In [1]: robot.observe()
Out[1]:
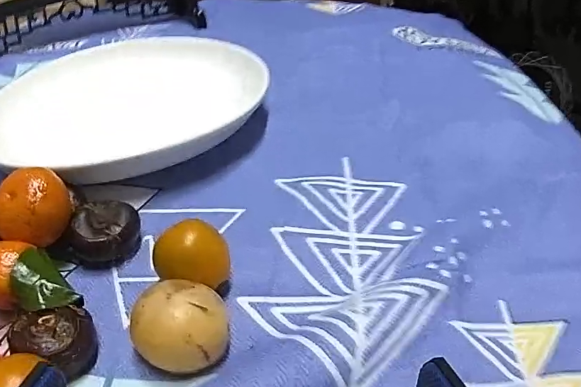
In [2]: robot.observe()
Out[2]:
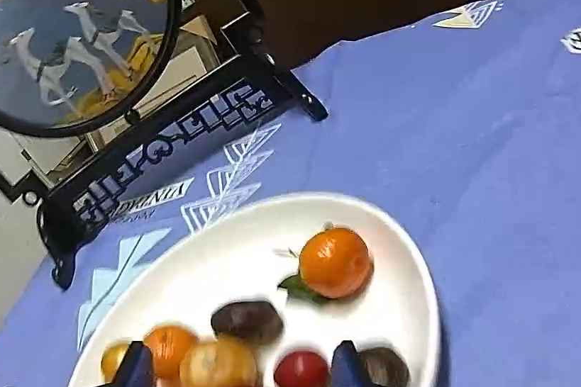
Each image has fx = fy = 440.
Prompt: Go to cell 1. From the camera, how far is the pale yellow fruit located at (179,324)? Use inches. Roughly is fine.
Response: About 7 inches.

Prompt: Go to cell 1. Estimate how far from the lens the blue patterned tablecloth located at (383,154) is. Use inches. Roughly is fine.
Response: The blue patterned tablecloth located at (383,154) sits about 12 inches away.

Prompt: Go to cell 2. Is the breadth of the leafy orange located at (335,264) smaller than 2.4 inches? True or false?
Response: True.

